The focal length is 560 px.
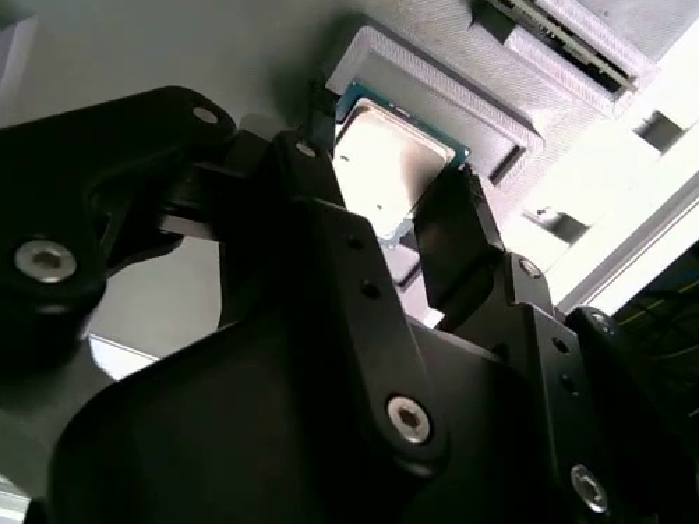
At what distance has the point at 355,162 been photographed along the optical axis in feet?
0.49

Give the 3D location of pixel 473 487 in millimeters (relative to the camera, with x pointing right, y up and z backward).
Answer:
(17, -30, -74)

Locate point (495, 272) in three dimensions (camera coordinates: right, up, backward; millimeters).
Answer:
(33, -2, -125)

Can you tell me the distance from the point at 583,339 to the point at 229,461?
3.26 inches

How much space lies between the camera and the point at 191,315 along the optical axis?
0.626 ft

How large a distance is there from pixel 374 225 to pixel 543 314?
0.209ft

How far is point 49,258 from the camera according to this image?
67mm

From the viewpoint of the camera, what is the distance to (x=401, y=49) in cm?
13.5

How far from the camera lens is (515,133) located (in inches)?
5.83

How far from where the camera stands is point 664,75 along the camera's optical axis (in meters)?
0.16

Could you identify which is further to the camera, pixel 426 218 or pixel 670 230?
pixel 670 230

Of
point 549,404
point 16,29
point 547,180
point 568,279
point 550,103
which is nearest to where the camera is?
point 549,404

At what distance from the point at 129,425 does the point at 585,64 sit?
0.385ft

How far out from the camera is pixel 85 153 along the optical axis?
0.09 meters

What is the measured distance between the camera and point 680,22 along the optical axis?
140mm

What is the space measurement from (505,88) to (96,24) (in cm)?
10.6

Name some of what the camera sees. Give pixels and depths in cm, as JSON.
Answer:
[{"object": "cpu", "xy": [391, 159], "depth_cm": 14.9}]

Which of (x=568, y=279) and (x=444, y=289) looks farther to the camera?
(x=568, y=279)
